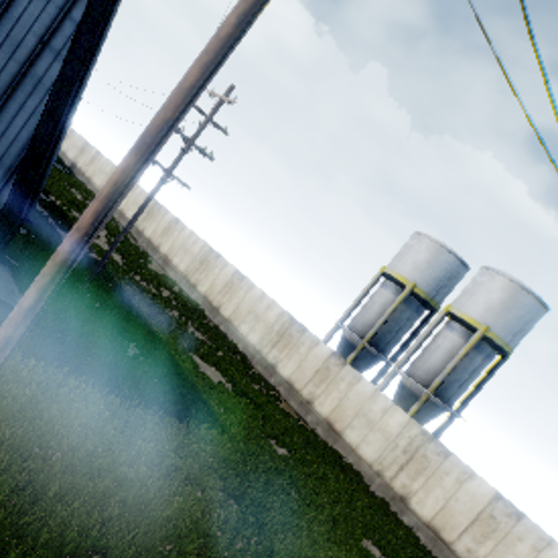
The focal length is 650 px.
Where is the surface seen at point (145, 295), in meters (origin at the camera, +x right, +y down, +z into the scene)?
(-6.85, 0.86, 31.97)

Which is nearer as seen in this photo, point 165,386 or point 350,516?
point 165,386

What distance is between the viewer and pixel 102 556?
30.8 feet

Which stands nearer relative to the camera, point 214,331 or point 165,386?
point 165,386

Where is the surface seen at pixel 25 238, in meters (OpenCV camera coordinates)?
(-10.14, -1.60, 24.59)

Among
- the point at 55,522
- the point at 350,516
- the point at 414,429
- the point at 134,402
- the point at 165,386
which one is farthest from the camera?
the point at 414,429

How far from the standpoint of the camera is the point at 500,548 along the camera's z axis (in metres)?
25.7

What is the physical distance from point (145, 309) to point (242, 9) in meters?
24.2

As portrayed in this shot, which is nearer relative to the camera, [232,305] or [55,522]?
[55,522]

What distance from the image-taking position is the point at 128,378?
735 inches

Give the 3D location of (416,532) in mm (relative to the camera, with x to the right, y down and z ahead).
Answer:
(5422, 10461, 27711)

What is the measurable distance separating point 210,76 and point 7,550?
6804 millimetres

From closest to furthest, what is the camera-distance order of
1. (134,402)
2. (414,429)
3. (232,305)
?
(134,402)
(414,429)
(232,305)

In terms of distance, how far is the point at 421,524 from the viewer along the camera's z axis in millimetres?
27782

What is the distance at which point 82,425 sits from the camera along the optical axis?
1362 cm

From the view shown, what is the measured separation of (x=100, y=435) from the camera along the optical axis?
539 inches

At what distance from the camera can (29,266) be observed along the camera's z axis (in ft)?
70.3

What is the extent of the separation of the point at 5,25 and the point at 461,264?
3247cm

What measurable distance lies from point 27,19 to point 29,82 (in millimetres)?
1571

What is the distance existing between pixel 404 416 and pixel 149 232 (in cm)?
2951

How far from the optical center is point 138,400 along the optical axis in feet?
55.5

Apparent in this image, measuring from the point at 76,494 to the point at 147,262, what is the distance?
116 ft

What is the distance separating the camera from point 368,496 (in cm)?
2800
